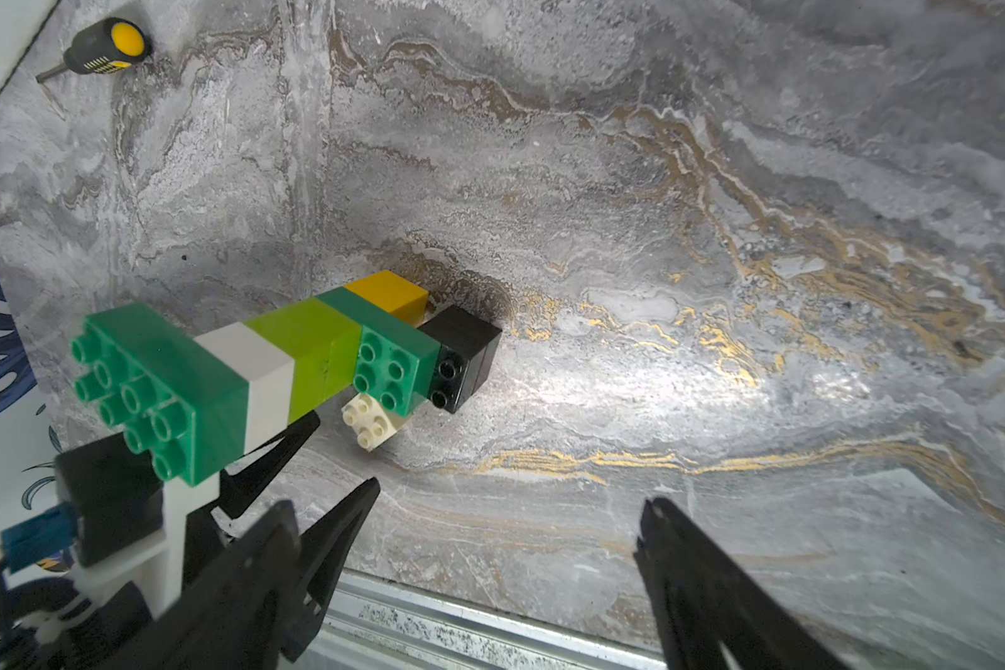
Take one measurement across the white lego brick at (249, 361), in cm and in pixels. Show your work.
Physical size ~ 4.4 cm
Edge pixels: (233, 323), (279, 431)
Apparent size = sqrt((279 - 233)**2 + (431 - 323)**2) = 117 px
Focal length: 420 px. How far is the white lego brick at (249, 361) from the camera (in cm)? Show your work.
Distance from the camera = focal length * physical size / apparent size = 420 * 4.4 / 117 = 15.8 cm
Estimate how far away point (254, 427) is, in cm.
15.4
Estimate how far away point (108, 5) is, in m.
0.315
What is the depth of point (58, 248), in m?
0.439
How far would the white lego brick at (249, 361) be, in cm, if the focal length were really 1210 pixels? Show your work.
Distance from the camera = focal length * physical size / apparent size = 1210 * 4.4 / 117 = 45.5 cm
